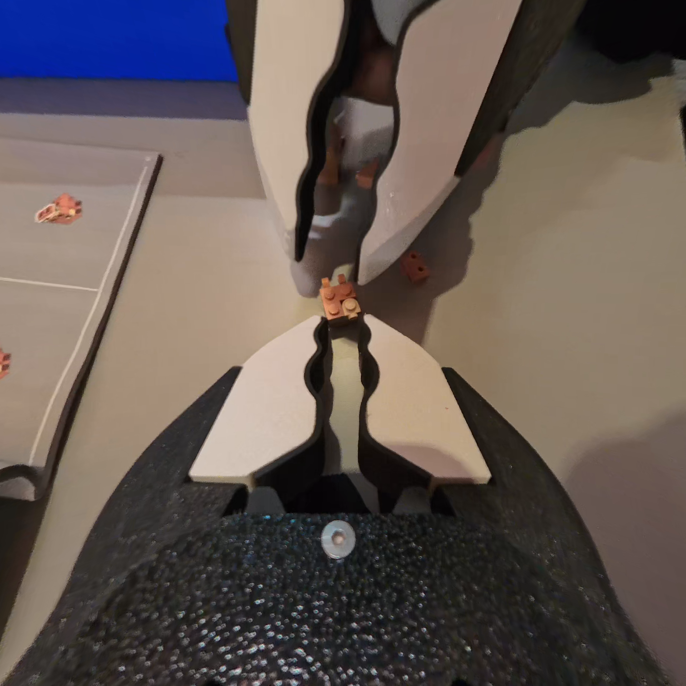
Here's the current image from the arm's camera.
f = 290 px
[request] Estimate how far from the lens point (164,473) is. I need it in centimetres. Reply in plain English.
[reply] From the lens, point (164,473) is about 6.3 centimetres away.
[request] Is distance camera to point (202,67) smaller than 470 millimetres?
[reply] yes
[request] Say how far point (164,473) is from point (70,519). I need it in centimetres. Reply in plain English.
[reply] The Euclidean distance from point (164,473) to point (70,519) measures 12.1 centimetres.
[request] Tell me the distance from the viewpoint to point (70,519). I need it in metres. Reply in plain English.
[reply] Point (70,519) appears at a camera distance of 0.131 metres.
